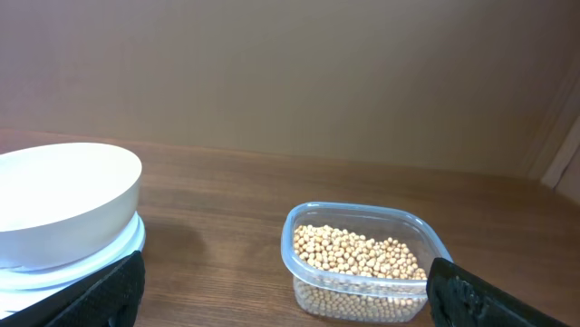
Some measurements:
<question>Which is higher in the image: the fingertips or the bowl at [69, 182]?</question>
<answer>the bowl at [69, 182]</answer>
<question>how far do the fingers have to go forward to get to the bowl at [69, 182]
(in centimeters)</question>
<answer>about 24.2 centimeters</answer>
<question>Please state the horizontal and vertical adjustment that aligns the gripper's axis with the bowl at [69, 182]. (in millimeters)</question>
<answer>left 269 millimeters; down 98 millimeters</answer>
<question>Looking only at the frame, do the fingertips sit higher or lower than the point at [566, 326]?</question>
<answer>higher</answer>
